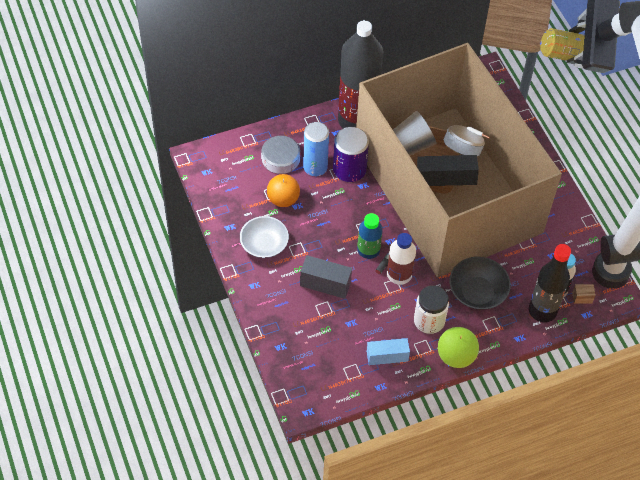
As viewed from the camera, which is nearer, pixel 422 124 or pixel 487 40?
pixel 422 124

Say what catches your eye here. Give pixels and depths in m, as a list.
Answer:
- can (316, 149): 2.755 m
- block (449, 170): 2.721 m

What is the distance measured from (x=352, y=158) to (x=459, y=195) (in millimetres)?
255

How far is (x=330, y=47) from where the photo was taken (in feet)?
9.634

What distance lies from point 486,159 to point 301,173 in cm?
41.3

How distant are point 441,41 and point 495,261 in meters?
0.648

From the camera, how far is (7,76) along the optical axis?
4.105 metres

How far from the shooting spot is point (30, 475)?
338.9cm

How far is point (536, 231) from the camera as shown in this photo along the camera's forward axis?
2754 mm

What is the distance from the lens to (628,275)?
2.686 meters

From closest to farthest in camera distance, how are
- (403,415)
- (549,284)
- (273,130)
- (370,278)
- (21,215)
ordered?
(549,284), (370,278), (273,130), (403,415), (21,215)

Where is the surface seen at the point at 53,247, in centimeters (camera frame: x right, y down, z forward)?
(-77.5, 2.2, 376.7)

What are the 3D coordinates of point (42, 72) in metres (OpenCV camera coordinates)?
(-0.882, -0.532, 4.117)

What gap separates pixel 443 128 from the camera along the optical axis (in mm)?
2919

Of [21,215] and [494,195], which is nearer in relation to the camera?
[494,195]

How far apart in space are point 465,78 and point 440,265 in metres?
0.447

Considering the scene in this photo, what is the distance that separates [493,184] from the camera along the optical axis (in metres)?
2.839

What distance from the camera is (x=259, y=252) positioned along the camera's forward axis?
273.0cm
